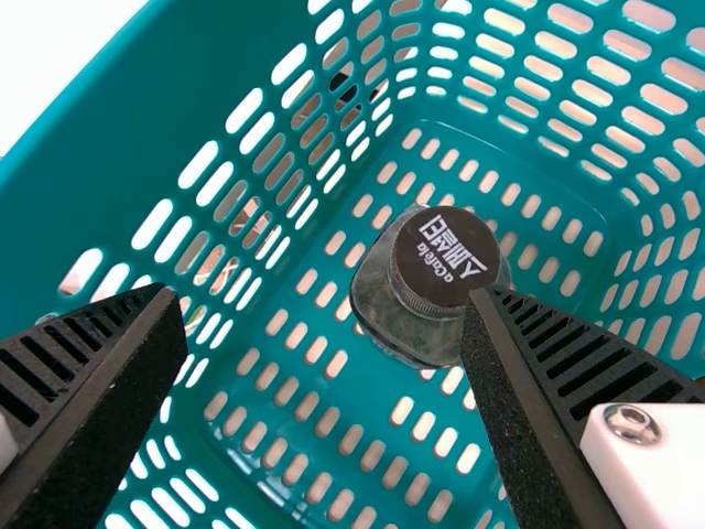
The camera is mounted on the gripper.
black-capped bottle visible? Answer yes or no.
yes
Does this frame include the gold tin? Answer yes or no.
no
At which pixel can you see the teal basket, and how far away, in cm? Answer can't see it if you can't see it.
column 99, row 99, 14.0 cm
